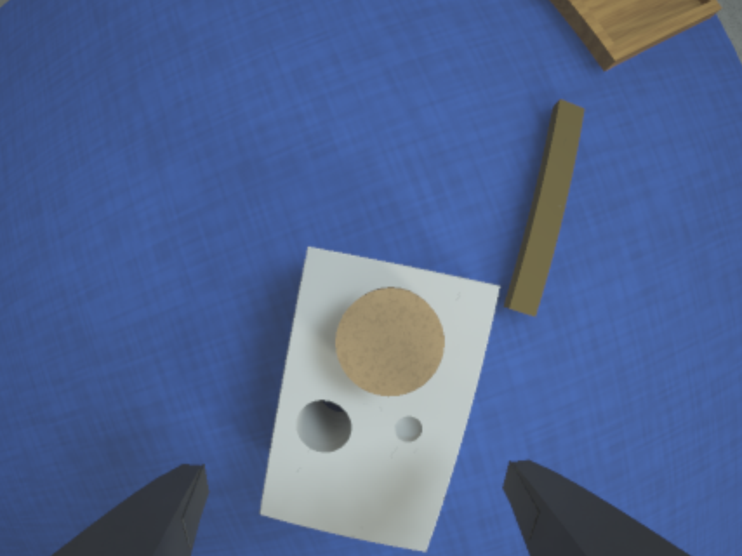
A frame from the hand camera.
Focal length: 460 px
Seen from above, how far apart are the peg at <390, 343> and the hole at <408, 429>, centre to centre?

4.0 centimeters

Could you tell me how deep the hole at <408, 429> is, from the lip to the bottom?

0.6 centimeters

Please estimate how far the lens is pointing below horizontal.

87 degrees

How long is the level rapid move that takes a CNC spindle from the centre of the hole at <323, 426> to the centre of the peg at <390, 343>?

4.8 centimeters

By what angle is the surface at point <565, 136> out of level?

0 degrees

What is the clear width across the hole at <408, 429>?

1.2 centimeters

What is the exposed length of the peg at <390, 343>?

1.9 centimeters

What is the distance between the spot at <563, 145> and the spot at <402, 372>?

15.1 centimeters

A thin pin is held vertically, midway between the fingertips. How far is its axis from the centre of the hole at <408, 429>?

1.6 centimeters

